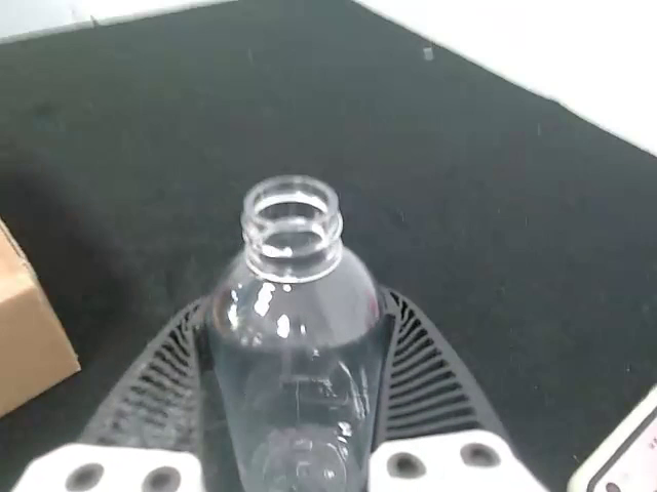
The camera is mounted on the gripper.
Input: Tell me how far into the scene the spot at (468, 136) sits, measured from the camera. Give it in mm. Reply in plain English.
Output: The spot at (468, 136) is at a depth of 313 millimeters.
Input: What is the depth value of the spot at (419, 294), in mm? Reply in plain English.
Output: From where the picture was taken, the spot at (419, 294) is about 218 millimeters away.
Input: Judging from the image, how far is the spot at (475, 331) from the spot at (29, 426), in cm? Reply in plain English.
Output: The Euclidean distance from the spot at (475, 331) to the spot at (29, 426) measures 18.0 centimeters.
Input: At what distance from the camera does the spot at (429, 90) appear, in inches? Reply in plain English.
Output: Looking through the camera, the spot at (429, 90) is about 13.7 inches away.
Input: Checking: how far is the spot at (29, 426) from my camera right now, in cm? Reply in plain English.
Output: The spot at (29, 426) lies at roughly 16.7 centimeters from the camera.
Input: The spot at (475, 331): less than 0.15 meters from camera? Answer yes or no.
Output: No.
